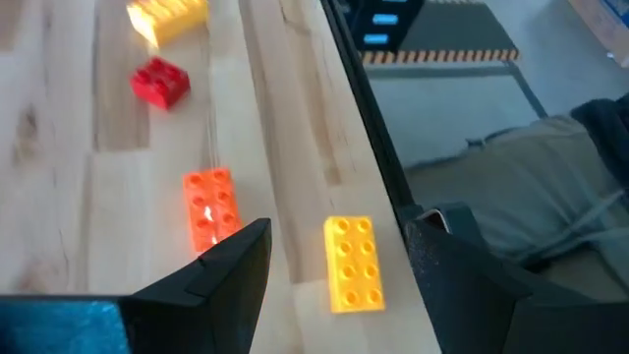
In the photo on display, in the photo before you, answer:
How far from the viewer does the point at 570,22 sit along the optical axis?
2.192m

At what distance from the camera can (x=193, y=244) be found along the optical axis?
21.9 centimetres

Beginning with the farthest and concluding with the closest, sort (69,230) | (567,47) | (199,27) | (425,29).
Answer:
(567,47), (425,29), (199,27), (69,230)

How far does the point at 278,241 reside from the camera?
0.233m

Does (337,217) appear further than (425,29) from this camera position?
No

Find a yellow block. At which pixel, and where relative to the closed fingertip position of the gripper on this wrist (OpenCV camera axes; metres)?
(353, 261), offset (0.015, 0.036, 0.107)

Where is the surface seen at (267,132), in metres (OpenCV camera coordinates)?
(-0.042, -0.041, 0.272)

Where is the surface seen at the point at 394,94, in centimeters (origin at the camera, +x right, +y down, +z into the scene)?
(36.1, -39.5, 147.4)

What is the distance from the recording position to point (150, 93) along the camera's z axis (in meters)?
0.253

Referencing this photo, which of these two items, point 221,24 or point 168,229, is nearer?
point 168,229

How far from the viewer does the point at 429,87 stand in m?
1.549

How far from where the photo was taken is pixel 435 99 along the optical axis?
1519 mm

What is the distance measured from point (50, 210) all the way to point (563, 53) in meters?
2.623

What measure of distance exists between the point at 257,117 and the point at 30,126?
0.166 metres

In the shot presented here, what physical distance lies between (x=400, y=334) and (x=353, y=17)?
482 millimetres

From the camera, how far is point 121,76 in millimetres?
267

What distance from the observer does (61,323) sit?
3.5 cm

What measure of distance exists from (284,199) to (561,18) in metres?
2.841
